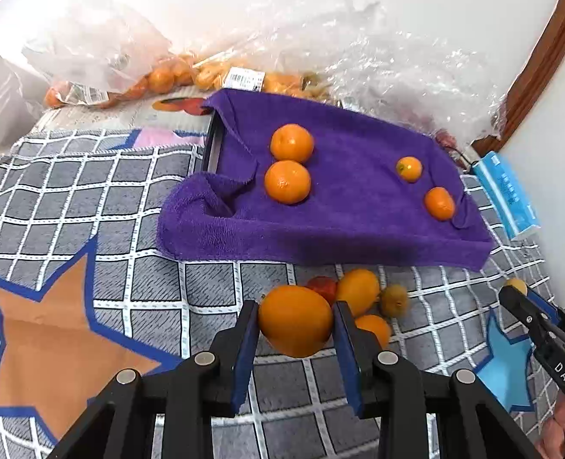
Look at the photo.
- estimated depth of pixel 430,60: 270 millimetres
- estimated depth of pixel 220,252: 189 millimetres
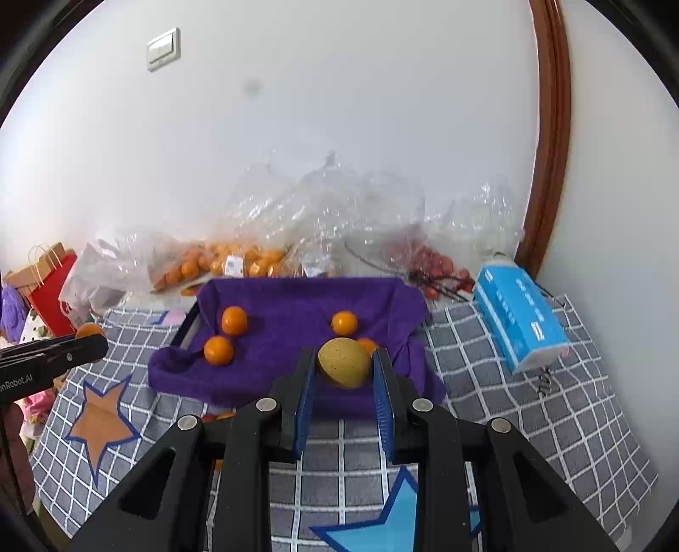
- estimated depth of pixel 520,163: 420 millimetres
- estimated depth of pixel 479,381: 273 millimetres
